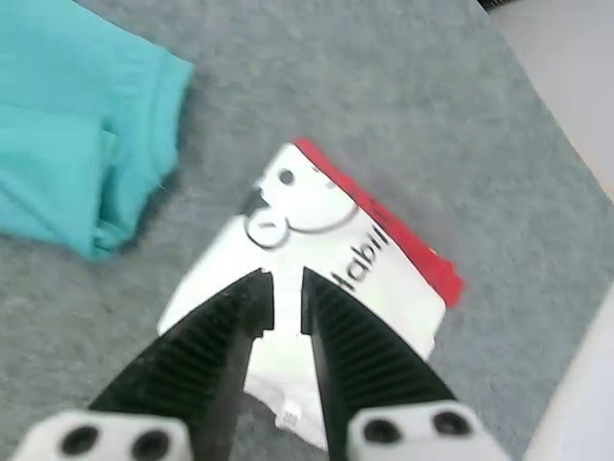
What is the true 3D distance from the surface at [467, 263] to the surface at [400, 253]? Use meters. 0.105 meters
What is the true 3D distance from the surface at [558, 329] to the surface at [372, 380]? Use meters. 0.430 meters
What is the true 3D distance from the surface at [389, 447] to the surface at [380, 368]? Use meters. 0.022 meters
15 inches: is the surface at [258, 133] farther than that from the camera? no
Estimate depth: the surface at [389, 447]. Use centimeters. 7.3 centimeters
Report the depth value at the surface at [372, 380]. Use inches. 3.6 inches
